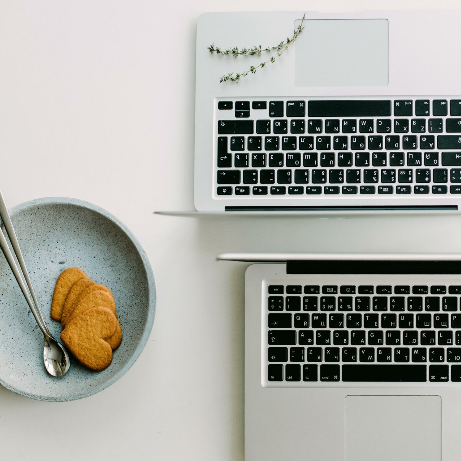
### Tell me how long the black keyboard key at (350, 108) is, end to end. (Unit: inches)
~3.7 in

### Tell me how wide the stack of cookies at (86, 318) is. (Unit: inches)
~2.5 in

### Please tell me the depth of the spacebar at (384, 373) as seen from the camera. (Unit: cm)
~69.6 cm

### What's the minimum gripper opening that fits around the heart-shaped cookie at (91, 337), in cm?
~6.8 cm

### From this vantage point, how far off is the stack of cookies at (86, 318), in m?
~0.701 m

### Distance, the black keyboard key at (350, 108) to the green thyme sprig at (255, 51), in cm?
~12.5 cm

